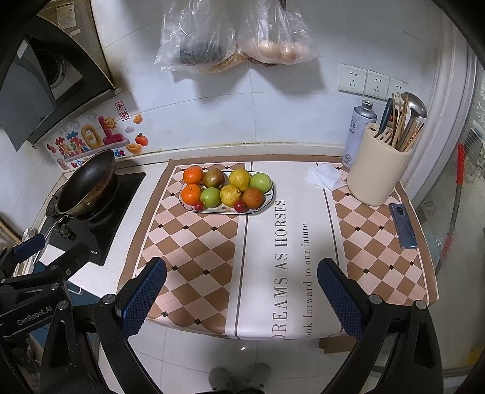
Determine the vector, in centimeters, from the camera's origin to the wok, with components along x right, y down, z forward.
(-65.3, -10.0, 59.7)
